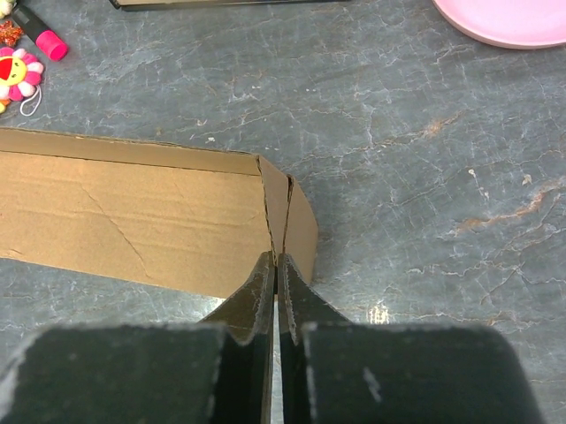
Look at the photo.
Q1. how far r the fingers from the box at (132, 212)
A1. 82 mm.

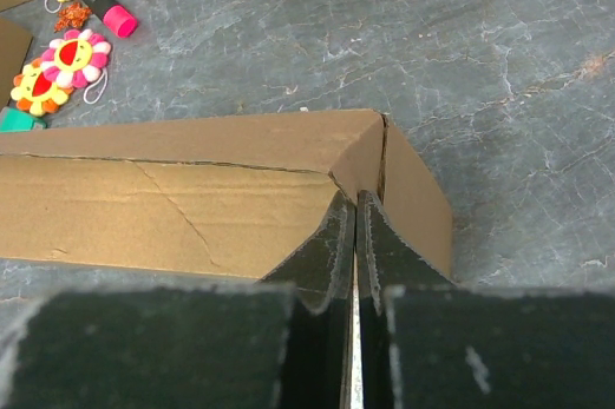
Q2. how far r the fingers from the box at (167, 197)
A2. 91 mm.

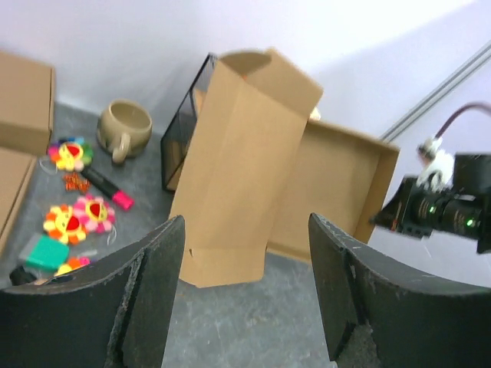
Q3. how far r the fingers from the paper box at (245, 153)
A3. 312 mm.

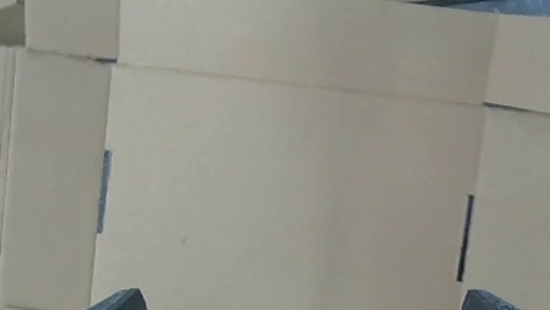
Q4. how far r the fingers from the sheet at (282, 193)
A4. 242 mm.

